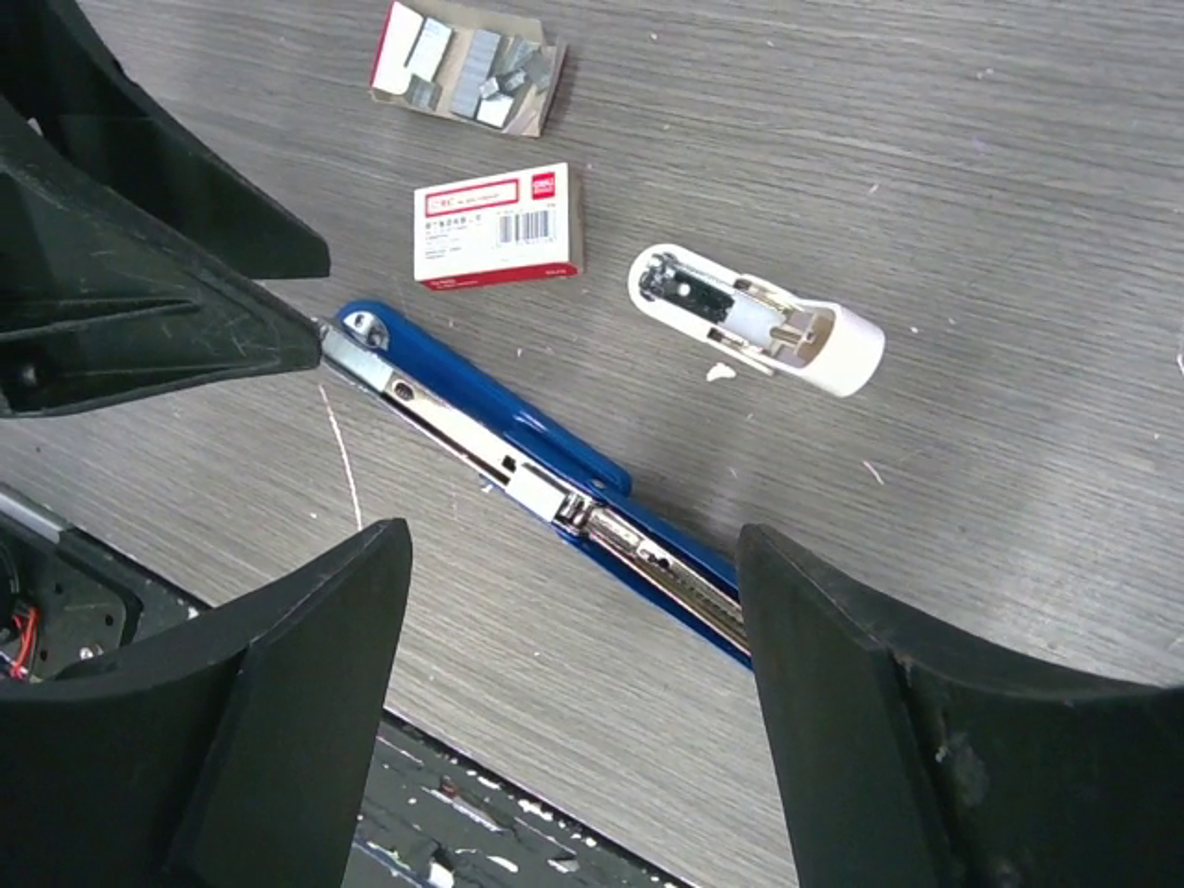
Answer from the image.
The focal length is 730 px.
(1) Along its longest axis, how long is the red-and-white box at pixel [494, 230]? (Unit: millimeters) Roughly is fine. Reply in plain English.
Solution: I make the red-and-white box at pixel [494, 230] about 70 mm.
(2) what depth is the red-and-white box at pixel [494, 230] at
(Unit: millimeters) Roughly is fine. Reply in plain English.
Solution: Looks like 282 mm.
(3) What's the actual width across the red-and-white box at pixel [494, 230]? (Unit: millimeters) Roughly is fine. Reply in plain English.
Solution: I'd estimate 41 mm.
(4) What's the range from the camera to the cardboard box at pixel [450, 60]? (Unit: millimeters) Roughly is fine. Reply in plain English.
Solution: I'd say 302 mm.
